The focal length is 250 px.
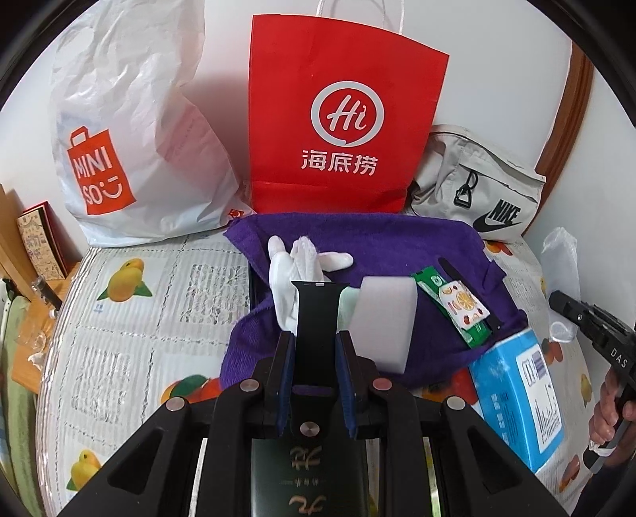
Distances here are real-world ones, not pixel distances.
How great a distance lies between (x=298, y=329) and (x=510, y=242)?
52.3cm

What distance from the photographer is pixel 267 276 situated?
0.233m

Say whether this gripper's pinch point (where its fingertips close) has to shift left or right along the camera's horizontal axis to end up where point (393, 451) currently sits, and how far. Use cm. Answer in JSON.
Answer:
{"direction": "right", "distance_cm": 2.0}

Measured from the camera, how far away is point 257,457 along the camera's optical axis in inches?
4.35

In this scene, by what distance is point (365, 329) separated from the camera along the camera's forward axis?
0.191m

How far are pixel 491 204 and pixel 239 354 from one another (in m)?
0.423

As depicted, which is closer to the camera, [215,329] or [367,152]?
[215,329]

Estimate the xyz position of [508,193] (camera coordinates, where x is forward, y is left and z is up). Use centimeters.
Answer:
(31.0, -34.2, 14.6)

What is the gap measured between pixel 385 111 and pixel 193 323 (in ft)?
1.029

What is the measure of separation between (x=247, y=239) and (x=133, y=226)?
0.142 metres

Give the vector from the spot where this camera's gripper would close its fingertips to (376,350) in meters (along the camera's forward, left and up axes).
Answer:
(0.047, -0.048, -0.022)

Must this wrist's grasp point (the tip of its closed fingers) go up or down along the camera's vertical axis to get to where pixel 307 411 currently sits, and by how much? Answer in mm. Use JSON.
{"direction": "down", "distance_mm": 29}

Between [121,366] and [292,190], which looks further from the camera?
[292,190]

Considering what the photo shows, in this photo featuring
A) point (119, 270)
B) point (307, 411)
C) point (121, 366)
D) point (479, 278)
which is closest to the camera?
point (307, 411)

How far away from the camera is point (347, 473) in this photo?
0.109m

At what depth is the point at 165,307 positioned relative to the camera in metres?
0.225

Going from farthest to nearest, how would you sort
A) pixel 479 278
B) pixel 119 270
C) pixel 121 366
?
pixel 479 278 > pixel 119 270 > pixel 121 366

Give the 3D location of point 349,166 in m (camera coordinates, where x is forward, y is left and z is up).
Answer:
(0.286, -0.045, 0.140)

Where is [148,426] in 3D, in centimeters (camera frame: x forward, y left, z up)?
(5.0, 5.0, -4.5)

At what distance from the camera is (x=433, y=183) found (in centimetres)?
33.7

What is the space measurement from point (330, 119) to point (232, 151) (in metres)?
0.148

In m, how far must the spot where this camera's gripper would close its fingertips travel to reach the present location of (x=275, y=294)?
0.083

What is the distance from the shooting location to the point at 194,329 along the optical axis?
21.5 centimetres

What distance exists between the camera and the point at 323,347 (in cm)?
12.0

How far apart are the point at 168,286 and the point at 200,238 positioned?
3.19 inches

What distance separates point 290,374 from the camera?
0.310 feet

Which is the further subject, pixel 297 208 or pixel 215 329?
pixel 297 208
